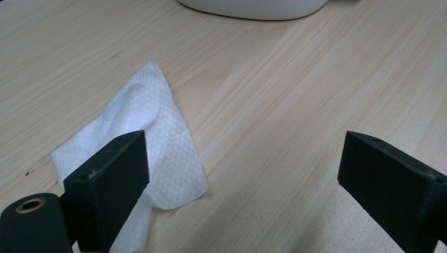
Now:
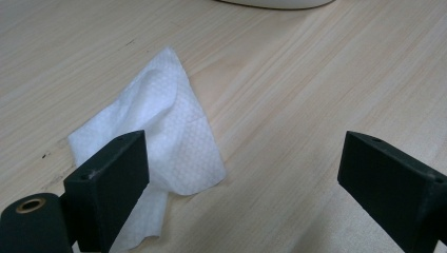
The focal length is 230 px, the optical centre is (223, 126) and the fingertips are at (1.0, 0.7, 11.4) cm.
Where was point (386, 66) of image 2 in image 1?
[364, 75]
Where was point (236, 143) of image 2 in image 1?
[219, 155]
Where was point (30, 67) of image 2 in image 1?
[14, 82]
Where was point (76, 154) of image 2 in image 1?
[59, 171]
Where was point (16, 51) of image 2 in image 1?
[0, 65]
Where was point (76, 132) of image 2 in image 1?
[59, 148]
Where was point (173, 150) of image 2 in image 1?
[156, 164]
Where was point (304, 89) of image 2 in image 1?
[285, 99]
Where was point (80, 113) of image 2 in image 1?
[65, 128]
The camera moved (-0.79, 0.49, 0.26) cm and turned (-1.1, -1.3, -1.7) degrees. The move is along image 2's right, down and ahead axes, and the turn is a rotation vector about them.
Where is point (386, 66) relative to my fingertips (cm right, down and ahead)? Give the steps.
Match in image 1: (364, 75)
Lens distortion: small
With the camera's turn undone = (364, 75) rotated by (1.1, 1.3, 1.7) degrees = (373, 74)
Disparity in x = 373 − 386 = -13 px
Pixels from centre = 373 − 223 = 150 px
Depth = (focal length × move right − pixels from centre × move ahead) / disparity = (230 × (-0.79) − 150 × 0.26) / (-13) = (-181.7 − 39) / (-13) = -220.7 / (-13) = 17.0 cm
Right of the camera ≈ 12.2 cm
Down from the camera ≈ -4.5 cm
Offset = (right, down, depth) − fingertips = (12.2, -4.5, 17.0) − (1.0, 0.7, 11.4) = (11.2, -5.2, 5.6) cm
Between the fingers? no
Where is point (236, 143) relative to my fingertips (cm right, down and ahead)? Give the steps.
Match in image 1: (219, 155)
Lens distortion: small
With the camera's turn undone = (219, 155) rotated by (1.1, 1.3, 1.7) degrees = (223, 150)
Disparity in x = 223 − 236 = -13 px
Pixels from centre = 223 − 223 = 0 px
Depth = (focal length × move right − pixels from centre × move ahead) / disparity = (230 × (-0.79) − 0 × 0.26) / (-13) = (-181.7 − 0) / (-13) = -181.7 / (-13) = 14.0 cm
Right of the camera = (x − centre x) × depth / focal length = (236 − 223) × 14.0 / 230 = 0.8 cm
Down from the camera = (y − centre y) × depth / focal length = (143 − 126) × 14.0 / 230 = 1.0 cm
Offset = (right, down, depth) − fingertips = (0.8, 1.0, 14.0) − (1.0, 0.7, 11.4) = (-0.2, 0.3, 2.6) cm
Between the fingers? no
